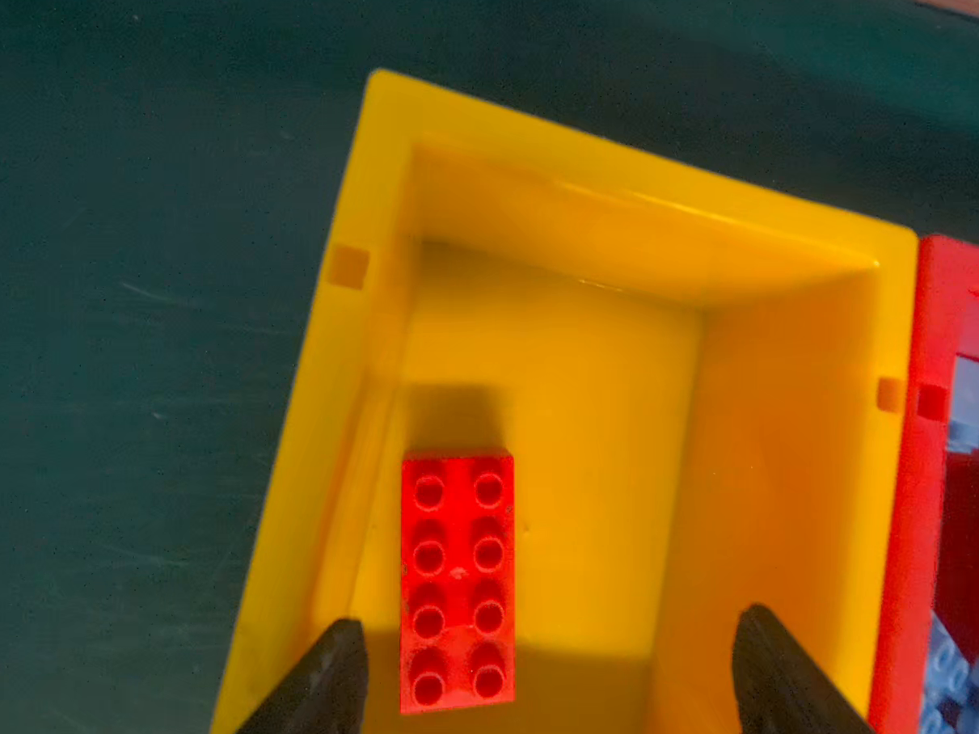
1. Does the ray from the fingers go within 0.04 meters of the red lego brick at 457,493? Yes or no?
Yes
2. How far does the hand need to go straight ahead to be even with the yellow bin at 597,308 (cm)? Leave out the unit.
10.0
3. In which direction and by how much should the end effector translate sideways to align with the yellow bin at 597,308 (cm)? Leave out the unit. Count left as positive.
-2.1
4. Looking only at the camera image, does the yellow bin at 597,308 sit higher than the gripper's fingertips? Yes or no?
Yes
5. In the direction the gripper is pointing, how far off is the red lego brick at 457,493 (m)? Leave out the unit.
0.050
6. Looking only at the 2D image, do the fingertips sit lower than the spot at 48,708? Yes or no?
No
